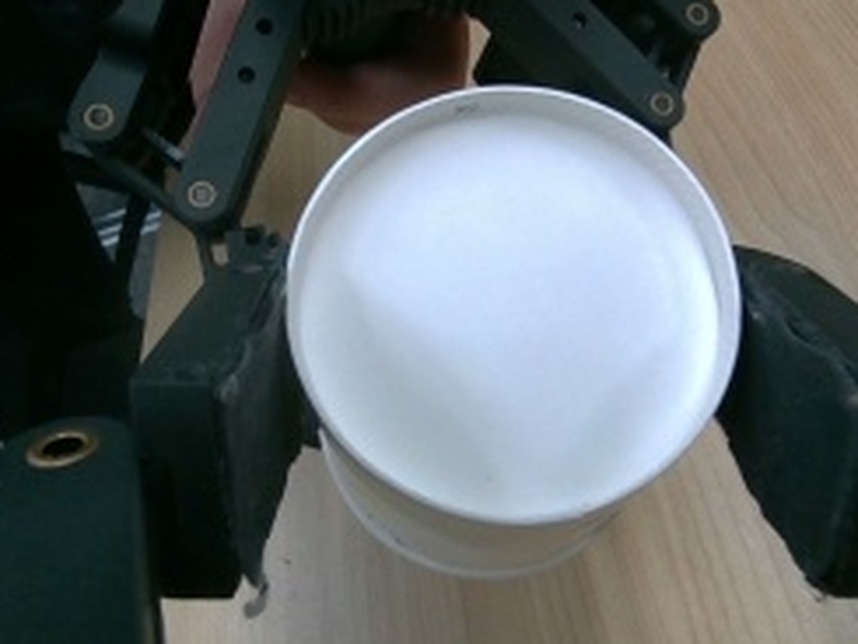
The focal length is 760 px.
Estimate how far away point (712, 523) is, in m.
0.208
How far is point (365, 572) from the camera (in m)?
0.227
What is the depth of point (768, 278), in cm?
8.7
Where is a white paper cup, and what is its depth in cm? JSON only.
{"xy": [513, 295], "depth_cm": 8.5}
